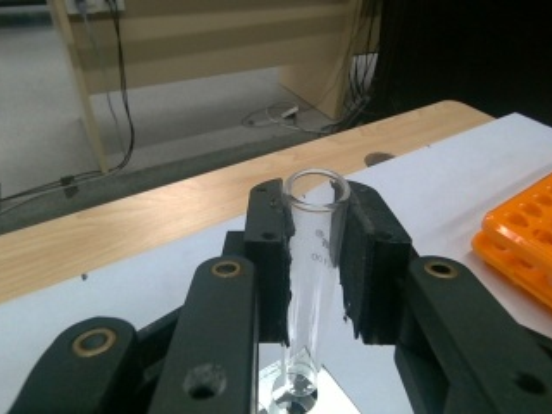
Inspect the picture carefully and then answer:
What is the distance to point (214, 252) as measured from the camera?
1.009 feet

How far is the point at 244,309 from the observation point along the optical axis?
62mm

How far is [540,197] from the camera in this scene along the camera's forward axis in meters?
0.312

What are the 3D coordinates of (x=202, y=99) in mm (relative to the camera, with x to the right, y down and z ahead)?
(-411, -604, 2096)

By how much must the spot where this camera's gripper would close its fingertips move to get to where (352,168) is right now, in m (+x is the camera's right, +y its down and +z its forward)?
(0.083, -0.054, 0.337)

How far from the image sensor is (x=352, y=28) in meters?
1.698

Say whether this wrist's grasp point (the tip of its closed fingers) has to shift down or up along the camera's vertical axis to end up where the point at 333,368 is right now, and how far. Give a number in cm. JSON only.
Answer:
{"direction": "down", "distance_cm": 9.5}

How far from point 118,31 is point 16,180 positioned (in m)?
0.734

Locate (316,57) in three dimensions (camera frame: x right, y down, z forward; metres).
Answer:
(0.189, -0.696, 1.747)

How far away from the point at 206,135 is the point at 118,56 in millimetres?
572

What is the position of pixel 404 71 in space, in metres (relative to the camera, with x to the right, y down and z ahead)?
(0.476, -0.501, 1.387)

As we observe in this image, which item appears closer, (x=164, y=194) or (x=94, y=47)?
(x=164, y=194)

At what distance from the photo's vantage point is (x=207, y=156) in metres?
1.640

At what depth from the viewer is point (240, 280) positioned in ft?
0.231

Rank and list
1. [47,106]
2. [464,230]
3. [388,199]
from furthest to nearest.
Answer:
[47,106] → [388,199] → [464,230]

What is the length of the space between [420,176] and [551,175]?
4.58 inches

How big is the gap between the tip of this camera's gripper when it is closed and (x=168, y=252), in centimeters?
21.6

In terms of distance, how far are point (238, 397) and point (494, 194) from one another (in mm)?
418

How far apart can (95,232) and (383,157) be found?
13.35 inches

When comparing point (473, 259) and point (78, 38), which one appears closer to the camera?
point (473, 259)

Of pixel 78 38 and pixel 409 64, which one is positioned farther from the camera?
pixel 409 64

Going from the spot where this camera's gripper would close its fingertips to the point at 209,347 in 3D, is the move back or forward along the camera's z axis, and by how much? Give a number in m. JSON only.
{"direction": "back", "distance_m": 0.059}

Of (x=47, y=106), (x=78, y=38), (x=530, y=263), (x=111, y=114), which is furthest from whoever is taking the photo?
(x=47, y=106)

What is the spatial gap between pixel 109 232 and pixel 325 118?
1.762 m

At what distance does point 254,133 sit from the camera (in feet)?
5.943

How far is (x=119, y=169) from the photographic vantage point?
1535 millimetres

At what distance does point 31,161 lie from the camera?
1.581 meters
